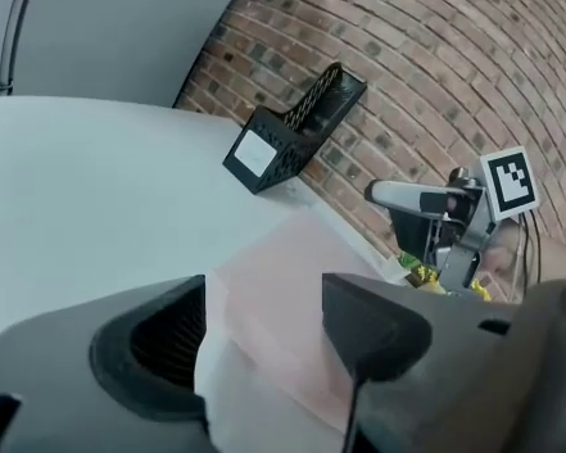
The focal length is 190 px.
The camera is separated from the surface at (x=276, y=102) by 47.8 cm.
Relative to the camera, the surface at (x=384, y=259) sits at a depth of 53.8 cm.
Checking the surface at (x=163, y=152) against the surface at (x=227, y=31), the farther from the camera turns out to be the surface at (x=227, y=31).
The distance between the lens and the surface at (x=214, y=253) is 20.9 cm.
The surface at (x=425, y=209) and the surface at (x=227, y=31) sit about 73.1 cm from each other.
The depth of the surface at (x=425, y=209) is 17.1 cm.
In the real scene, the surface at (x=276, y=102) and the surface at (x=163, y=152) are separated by 37.9 cm, point to point.
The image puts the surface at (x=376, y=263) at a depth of 49.3 cm.
